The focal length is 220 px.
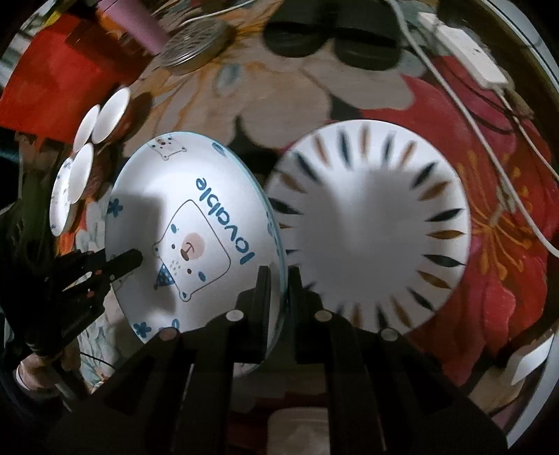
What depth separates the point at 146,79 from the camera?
30.8cm

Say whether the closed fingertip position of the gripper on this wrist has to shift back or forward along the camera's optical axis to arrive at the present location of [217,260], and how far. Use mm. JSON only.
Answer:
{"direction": "forward", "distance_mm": 19}

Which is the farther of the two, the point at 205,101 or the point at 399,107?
the point at 205,101

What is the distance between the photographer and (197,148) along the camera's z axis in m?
0.138

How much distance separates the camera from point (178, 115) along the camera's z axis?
0.263 metres

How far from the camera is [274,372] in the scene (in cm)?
18.6

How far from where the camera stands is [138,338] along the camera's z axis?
0.793 feet

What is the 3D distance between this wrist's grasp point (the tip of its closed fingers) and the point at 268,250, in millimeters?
21

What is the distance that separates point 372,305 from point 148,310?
0.207 metres

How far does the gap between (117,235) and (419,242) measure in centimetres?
28.6

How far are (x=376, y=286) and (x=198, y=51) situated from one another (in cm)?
39.0

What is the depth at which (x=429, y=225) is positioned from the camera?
166mm

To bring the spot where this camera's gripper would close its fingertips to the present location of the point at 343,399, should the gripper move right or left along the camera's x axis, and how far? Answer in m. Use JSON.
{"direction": "right", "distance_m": 0.017}

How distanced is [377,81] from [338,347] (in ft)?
0.913

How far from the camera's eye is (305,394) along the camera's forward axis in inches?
6.80

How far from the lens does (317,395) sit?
0.170 metres

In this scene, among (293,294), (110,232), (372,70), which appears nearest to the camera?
(293,294)

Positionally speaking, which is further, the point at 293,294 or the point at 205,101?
the point at 205,101

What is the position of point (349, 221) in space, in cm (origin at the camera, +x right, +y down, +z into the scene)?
(6.8, -0.2, 19.1)

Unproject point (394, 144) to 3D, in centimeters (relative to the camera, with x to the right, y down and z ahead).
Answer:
(11.3, -7.5, 17.2)

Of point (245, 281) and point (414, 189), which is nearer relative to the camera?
point (245, 281)

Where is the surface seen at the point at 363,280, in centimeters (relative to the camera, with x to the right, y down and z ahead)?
(8.0, 5.2, 18.0)

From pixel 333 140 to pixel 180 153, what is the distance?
13.5cm

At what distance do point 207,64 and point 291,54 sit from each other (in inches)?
5.56

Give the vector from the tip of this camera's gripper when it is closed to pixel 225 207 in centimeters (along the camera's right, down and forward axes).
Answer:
(-3.6, -4.7, 1.4)

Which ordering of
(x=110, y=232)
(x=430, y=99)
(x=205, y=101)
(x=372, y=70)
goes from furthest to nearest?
(x=205, y=101), (x=372, y=70), (x=430, y=99), (x=110, y=232)

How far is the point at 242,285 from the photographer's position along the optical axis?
0.455ft
